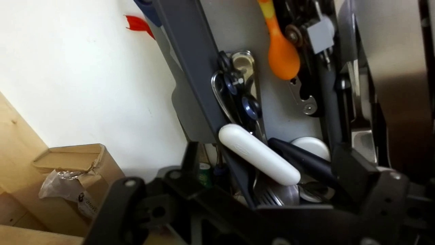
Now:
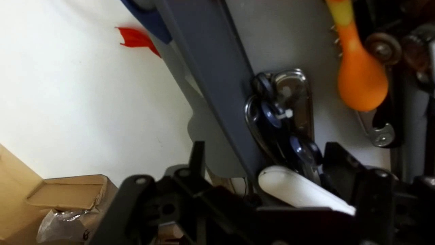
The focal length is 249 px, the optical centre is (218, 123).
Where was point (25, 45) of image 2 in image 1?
[54, 26]
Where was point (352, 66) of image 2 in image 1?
[276, 45]
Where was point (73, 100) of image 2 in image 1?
[85, 73]
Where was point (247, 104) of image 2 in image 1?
[213, 76]
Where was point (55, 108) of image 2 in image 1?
[69, 80]
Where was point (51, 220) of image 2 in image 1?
[53, 178]
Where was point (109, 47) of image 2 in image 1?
[117, 30]
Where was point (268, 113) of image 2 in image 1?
[228, 84]
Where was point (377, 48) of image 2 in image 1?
[290, 35]
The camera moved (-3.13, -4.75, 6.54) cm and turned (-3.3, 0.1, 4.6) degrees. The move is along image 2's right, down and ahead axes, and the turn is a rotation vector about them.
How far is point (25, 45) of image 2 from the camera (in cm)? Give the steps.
In image 1: (54, 26)
Lens distortion: small
With the camera's turn undone = (54, 26) rotated by (3.3, -0.1, -4.6) degrees = (42, 23)
Disparity in y = 23 - 45 = -22 px
Pixels from centre = 23 - 123 = -100 px
Depth = (focal length * move down - pixels from centre * move ahead) / disparity = (249 * (-4.75) - (-100) * 6.54) / (-22) = (-1182.75 - (-654)) / (-22) = -528.75 / (-22) = 24.0 cm
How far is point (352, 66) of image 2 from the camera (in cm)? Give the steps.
In image 1: (276, 45)
Lens distortion: small
With the camera's turn undone = (276, 45) rotated by (3.3, -0.1, -4.6) degrees = (270, 24)
Disparity in x = 270 - 352 = -82 px
Pixels from centre = 270 - 218 = 52 px
Depth = (focal length * move right - pixels from centre * move ahead) / disparity = (249 * (-3.13) - 52 * 6.54) / (-82) = (-779.37 - 340.08) / (-82) = -1119.45 / (-82) = 13.7 cm
